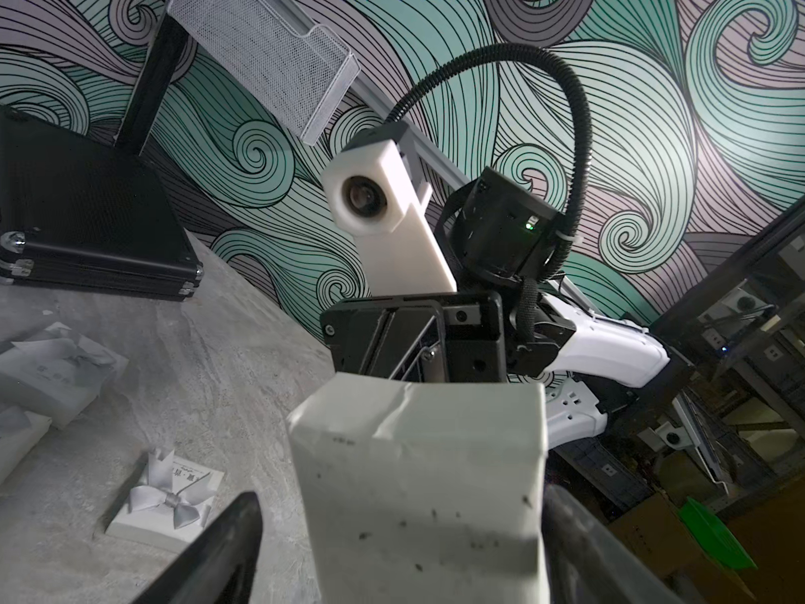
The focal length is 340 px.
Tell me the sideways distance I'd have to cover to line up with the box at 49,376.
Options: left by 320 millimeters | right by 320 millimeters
left by 320 millimeters
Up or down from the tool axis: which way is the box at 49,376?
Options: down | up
down
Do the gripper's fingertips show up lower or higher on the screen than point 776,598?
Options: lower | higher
higher
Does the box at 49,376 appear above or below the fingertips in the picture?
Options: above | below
above
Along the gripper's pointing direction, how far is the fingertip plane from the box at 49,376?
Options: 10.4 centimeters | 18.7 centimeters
18.7 centimeters
